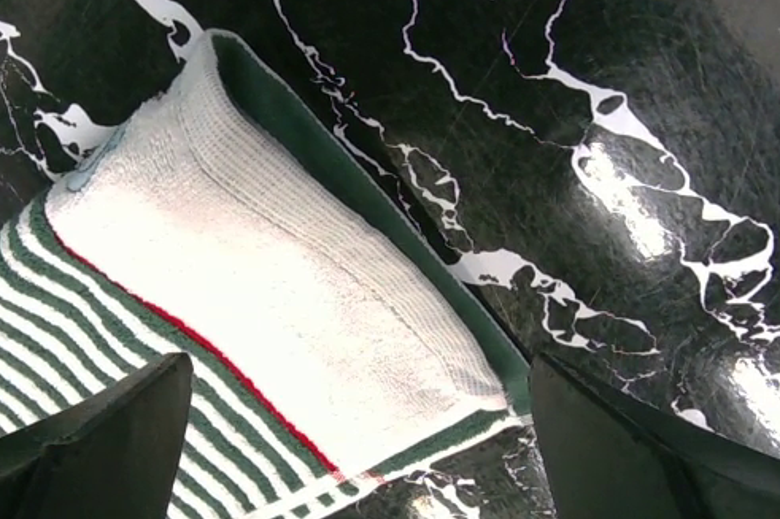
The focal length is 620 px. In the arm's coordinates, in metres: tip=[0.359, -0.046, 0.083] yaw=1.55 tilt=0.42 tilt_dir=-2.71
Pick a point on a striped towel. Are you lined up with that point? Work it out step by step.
Striped towel: at (220, 234)
Spot straight below the gripper: (393, 267)
Gap right in the picture ≈ -0.051 m
Gap up in the picture ≈ 0.013 m
Picture right, in the arm's axes = (cos(yaw), sin(yaw)) = (cos(1.55), sin(1.55)) = (0.021, 1.000)
Picture up, in the arm's axes = (-sin(yaw), cos(yaw)) = (-1.000, 0.021)
Move = gap right · picture right + gap up · picture up = -0.051 · (0.021, 1.000) + 0.013 · (-1.000, 0.021) = (-0.014, -0.051) m
New position = tip + move = (0.359, -0.046) + (-0.014, -0.051) = (0.345, -0.097) m
Length of the move = √((-0.014)² + (-0.051)²) = 0.053 m
Lined up (within 0.02 m)? 0.053 ≥ 0.02, so no
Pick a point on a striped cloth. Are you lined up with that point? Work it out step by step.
Striped cloth: at (32, 332)
Spot straight below the gripper: (393, 267)
Gap right in the picture ≈ -0.149 m
Gap up in the picture ≈ -0.045 m
Picture right, in the arm's axes = (cos(yaw), sin(yaw)) = (cos(1.55), sin(1.55)) = (0.021, 1.000)
Picture up, in the arm's axes = (-sin(yaw), cos(yaw)) = (-1.000, 0.021)
Move = gap right · picture right + gap up · picture up = -0.149 · (0.021, 1.000) + (-0.045) · (-1.000, 0.021) = (0.042, -0.150) m
New position = tip + move = (0.359, -0.046) + (0.042, -0.150) = (0.401, -0.196) m
Length of the move = √(0.042² + (-0.150)²) = 0.156 m
Lined up (within 0.02 m)? 0.156 ≥ 0.02, so no
